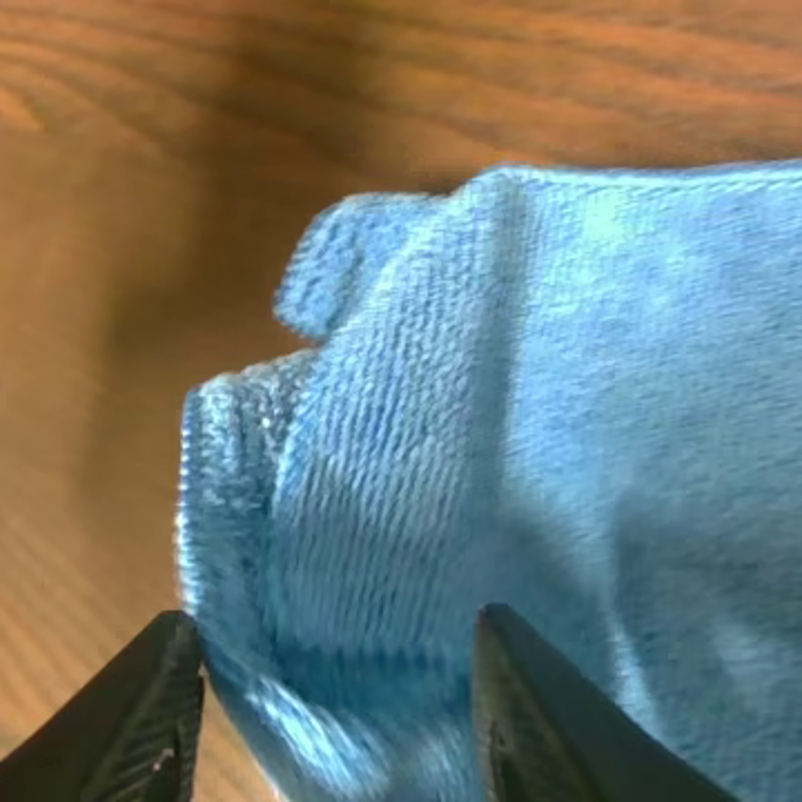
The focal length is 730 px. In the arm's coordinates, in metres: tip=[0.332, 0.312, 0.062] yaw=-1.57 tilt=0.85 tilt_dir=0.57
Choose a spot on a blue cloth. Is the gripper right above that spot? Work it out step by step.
Blue cloth: pixel (653, 413)
Going straight down, the gripper lands at: (430, 647)
Gap right in the image ~ 0.037 m
Gap up in the image ~ 0.041 m
Image right, in the arm's axes = (cos(yaw), sin(yaw)) = (cos(-1.57), sin(-1.57)) = (0.001, -1.000)
Image up, in the arm's axes = (-sin(yaw), cos(yaw)) = (1.000, 0.001)
Move = gap right * image right + gap up * image up = 0.037 * (0.001, -1.000) + 0.041 * (1.000, 0.001) = (0.041, -0.037) m
Target = tip + move = (0.332, 0.312) + (0.041, -0.037) = (0.373, 0.275) m
Length of the move = sqrt(0.041**2 + (-0.037)**2) = 0.055 m
Lined up (within 0.02 m)? 0.055 >= 0.02, so no
